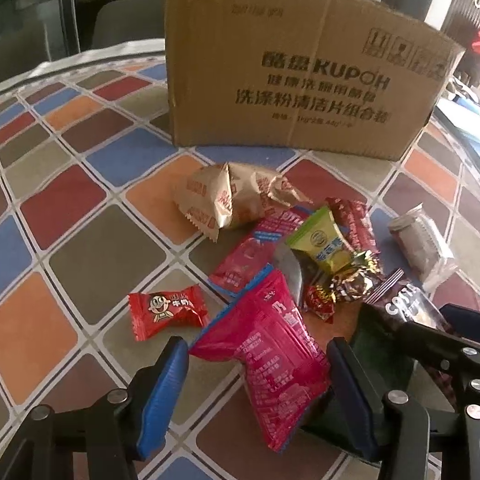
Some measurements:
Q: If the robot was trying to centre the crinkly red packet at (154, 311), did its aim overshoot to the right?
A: yes
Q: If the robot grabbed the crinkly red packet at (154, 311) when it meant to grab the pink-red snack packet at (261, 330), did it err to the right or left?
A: left
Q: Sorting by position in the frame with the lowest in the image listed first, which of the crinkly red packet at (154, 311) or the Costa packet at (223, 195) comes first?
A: the crinkly red packet
